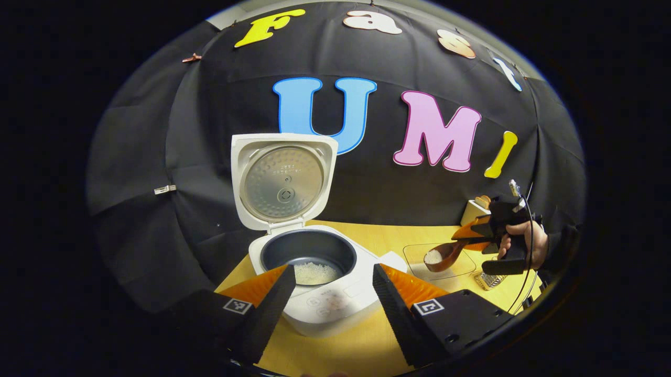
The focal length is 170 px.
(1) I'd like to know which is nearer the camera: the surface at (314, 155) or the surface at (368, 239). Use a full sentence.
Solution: For the surface at (314, 155) versus the surface at (368, 239), closer to the camera is the surface at (314, 155).
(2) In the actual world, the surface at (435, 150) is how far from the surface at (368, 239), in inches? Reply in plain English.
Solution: Straight-line distance, the surface at (435, 150) to the surface at (368, 239): 18.5 inches.
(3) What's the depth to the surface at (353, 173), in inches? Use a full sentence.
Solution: By my estimate, the surface at (353, 173) is 23.4 inches from the camera.
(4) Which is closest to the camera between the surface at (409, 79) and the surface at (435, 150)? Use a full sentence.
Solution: Of the surface at (409, 79) and the surface at (435, 150), the one in front from the camera's view is the surface at (409, 79).
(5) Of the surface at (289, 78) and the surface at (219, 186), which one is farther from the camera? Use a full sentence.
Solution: From the camera's viewpoint, the farther of the surface at (219, 186) and the surface at (289, 78) is the surface at (219, 186).
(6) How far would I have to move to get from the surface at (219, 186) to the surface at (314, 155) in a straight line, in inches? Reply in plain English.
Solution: Straight-line distance, the surface at (219, 186) to the surface at (314, 155): 20.3 inches.
